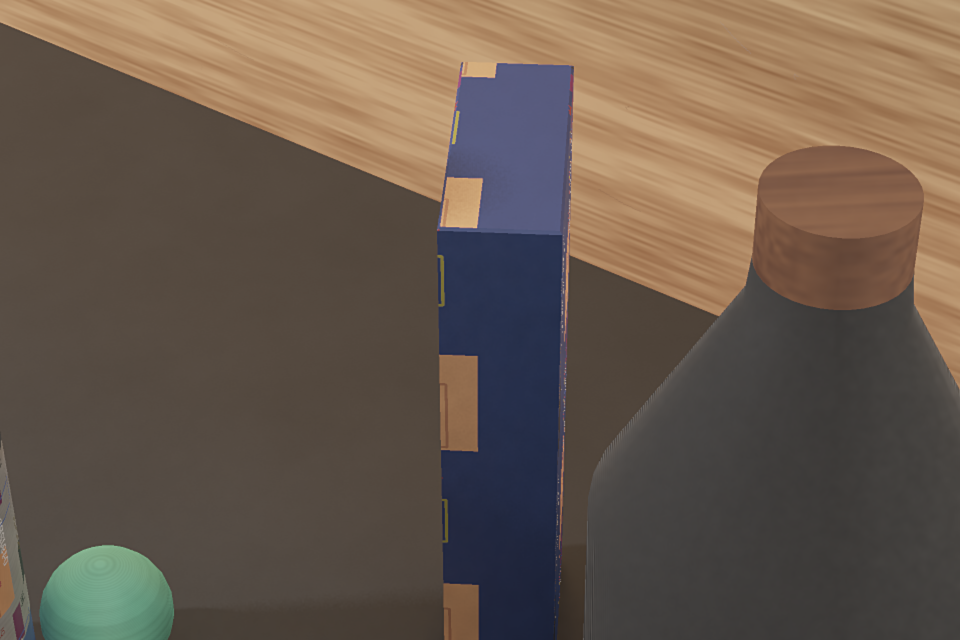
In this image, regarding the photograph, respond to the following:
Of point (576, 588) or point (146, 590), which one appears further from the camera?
point (576, 588)

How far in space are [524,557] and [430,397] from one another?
0.631 ft

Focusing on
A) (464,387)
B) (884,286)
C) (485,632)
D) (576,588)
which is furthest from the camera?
(576,588)

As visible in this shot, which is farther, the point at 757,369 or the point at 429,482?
the point at 429,482

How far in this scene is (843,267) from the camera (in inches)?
16.09

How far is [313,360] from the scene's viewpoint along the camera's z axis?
0.877 meters

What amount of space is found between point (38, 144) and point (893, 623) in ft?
2.108

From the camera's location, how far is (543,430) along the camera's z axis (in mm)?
644

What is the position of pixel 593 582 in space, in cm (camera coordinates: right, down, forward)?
(2.3, 5.3, 46.4)

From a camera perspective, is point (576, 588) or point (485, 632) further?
point (576, 588)

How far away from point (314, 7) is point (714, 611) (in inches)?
28.45

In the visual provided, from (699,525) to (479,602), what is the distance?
0.260m

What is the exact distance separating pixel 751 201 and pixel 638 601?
0.583 metres

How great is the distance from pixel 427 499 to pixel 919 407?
1.320ft

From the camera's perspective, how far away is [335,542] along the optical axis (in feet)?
2.614

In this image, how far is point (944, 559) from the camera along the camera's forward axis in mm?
433

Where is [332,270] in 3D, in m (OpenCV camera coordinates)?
(-0.059, -0.020, 0.923)

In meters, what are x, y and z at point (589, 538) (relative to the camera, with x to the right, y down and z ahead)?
(0.022, 0.044, 0.463)

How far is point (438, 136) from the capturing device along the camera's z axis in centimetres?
110.9

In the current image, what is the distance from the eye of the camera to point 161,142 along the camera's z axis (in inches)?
39.31

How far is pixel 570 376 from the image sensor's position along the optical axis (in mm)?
869

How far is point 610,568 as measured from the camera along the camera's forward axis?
451 millimetres

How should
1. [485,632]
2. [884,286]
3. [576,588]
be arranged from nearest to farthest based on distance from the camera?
[884,286] < [485,632] < [576,588]
